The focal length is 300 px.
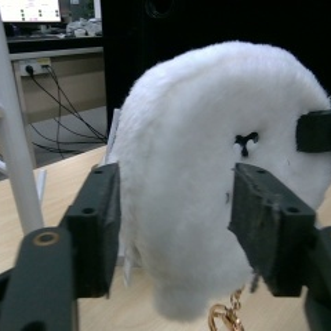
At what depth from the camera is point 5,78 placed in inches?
7.97

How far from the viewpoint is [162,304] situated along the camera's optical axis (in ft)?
0.475

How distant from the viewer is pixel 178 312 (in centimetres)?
14.4

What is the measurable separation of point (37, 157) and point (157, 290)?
1.862 metres

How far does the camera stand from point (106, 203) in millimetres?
81

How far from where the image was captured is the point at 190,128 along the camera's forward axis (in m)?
0.127

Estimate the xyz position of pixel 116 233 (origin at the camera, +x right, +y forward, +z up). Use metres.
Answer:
(-0.014, 0.088, -0.020)

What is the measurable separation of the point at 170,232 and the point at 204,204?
2.1cm

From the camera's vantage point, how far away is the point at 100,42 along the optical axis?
121.1 cm

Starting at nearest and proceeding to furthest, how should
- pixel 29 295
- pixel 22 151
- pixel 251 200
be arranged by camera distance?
1. pixel 29 295
2. pixel 251 200
3. pixel 22 151

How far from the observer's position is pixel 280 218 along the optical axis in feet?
0.235

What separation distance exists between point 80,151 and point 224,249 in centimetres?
187.7

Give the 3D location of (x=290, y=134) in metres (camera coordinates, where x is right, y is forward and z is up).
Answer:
(0.071, 0.174, 0.018)

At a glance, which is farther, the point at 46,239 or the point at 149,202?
the point at 149,202

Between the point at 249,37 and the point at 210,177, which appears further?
the point at 249,37

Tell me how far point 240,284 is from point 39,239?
0.130 metres

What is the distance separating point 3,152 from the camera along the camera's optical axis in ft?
0.743
